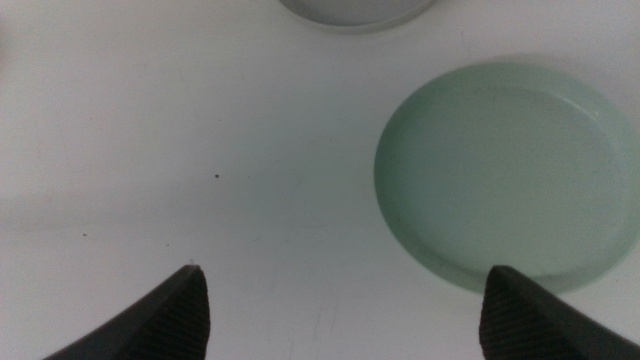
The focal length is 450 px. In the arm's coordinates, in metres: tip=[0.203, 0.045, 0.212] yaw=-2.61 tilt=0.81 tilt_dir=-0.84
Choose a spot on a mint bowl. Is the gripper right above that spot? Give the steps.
Mint bowl: pixel (510, 171)
Going straight down, the gripper lands at: (393, 358)
Error right in the image ≈ 0.095 m
Error up in the image ≈ 0.131 m
Image right, in the arm's axes = (cos(yaw), sin(yaw)) = (cos(-2.61), sin(-2.61)) = (-0.862, -0.507)
Image up, in the arm's axes = (-sin(yaw), cos(yaw)) = (0.507, -0.862)
Move = error right × image right + error up × image up = 0.095 × (-0.862, -0.507) + 0.131 × (0.507, -0.862) = (-0.015, -0.161) m
Target = tip + move = (0.203, 0.045) + (-0.015, -0.161) = (0.188, -0.116) m
Length of the move = √((-0.015)² + (-0.161)²) = 0.162 m
Lined up (within 0.02 m)? 0.162 ≥ 0.02, so no
